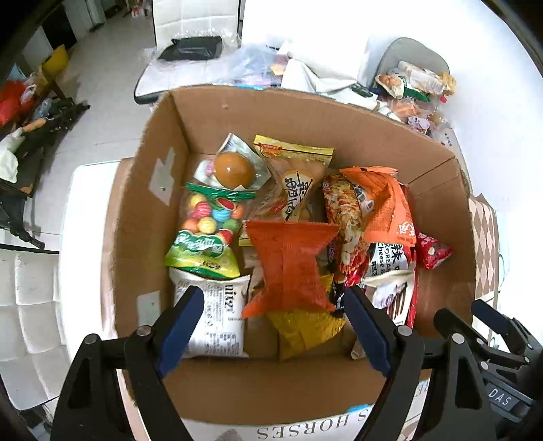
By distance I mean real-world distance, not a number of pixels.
What distance is there between point (x=242, y=59) and point (x=387, y=240)?
Answer: Approximately 73.9 centimeters.
What distance is there between point (x=335, y=327) and point (x=263, y=225)?
Answer: Approximately 13.3 centimeters.
What distance is there between point (x=191, y=236) and point (x=446, y=278)?
Answer: Approximately 31.8 centimeters.
Range to point (x=263, y=225)?
Answer: Approximately 17.9 centimeters.
How far does the camera sit from point (x=335, y=327)?
Answer: Approximately 19.9 centimeters.
How far off is point (x=242, y=59) from whoever took this picture?
Answer: Approximately 53.6 centimeters.
